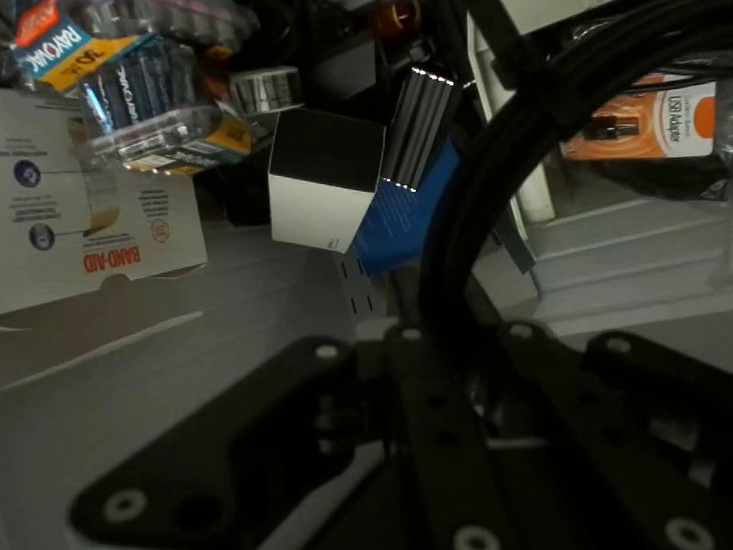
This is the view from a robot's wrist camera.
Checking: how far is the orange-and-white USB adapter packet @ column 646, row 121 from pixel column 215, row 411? about 0.378 metres
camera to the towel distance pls no towel in this image
